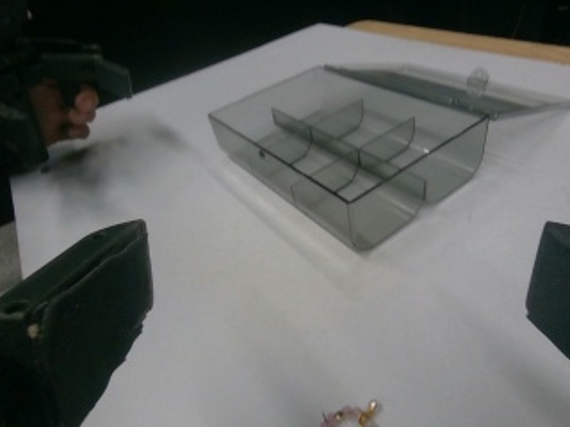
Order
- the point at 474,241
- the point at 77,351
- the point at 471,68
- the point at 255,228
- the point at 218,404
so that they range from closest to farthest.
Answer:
1. the point at 77,351
2. the point at 218,404
3. the point at 474,241
4. the point at 255,228
5. the point at 471,68

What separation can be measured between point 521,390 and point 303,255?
0.132m

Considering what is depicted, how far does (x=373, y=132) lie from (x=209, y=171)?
0.150 metres

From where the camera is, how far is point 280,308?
21.8 centimetres

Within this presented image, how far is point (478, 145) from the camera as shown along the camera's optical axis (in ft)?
0.824

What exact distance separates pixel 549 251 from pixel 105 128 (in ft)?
1.603

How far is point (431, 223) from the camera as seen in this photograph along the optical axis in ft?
0.801

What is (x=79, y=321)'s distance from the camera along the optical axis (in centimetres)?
6.3

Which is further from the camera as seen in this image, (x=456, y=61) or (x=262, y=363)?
(x=456, y=61)

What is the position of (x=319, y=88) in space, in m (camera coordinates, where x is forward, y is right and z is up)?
(0.382, 0.035, 0.124)

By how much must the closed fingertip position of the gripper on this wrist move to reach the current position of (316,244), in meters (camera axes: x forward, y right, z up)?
(0.139, 0.008, -0.014)

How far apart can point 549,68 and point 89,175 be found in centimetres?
46.9

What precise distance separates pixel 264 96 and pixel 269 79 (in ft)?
0.548

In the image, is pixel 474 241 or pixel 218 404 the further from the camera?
pixel 474 241

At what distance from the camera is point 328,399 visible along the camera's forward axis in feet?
0.568

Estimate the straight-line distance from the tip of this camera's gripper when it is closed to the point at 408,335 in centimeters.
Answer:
10.6

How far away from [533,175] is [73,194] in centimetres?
38.0

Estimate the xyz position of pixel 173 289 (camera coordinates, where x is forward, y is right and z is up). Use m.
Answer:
(0.246, -0.070, -0.048)

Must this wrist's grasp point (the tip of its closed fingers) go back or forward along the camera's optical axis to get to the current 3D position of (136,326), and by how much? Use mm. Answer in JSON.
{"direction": "back", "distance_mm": 31}

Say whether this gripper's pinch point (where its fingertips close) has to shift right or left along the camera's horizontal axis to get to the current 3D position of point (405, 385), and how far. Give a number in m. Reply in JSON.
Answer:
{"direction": "right", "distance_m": 0.041}

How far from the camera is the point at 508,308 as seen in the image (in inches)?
7.41

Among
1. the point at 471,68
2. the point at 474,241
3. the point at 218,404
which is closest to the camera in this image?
the point at 218,404

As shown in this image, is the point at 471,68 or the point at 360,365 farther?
the point at 471,68

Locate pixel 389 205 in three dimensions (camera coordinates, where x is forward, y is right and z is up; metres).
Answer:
(0.224, 0.061, 0.005)

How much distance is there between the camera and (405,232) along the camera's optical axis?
24.3cm

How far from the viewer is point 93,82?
1.176 ft

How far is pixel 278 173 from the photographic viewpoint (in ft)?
0.876
